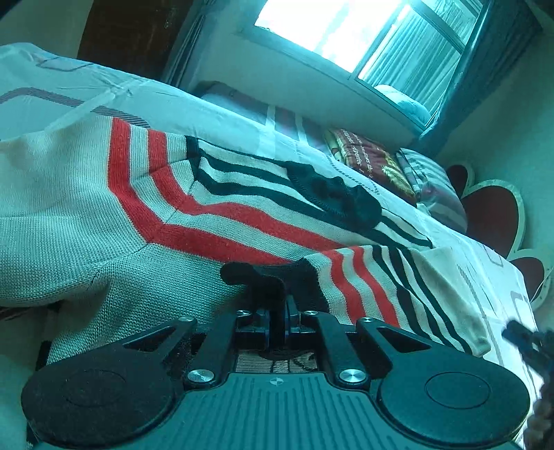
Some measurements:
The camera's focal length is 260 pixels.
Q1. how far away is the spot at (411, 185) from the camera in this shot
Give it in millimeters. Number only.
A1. 1418

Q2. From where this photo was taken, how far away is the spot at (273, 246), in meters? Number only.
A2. 0.187

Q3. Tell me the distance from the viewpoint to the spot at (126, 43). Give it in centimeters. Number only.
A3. 116.7

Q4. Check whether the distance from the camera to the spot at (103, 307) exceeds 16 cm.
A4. no

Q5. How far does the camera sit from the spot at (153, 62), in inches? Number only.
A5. 51.6

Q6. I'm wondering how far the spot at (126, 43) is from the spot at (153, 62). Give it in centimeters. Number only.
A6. 29.4

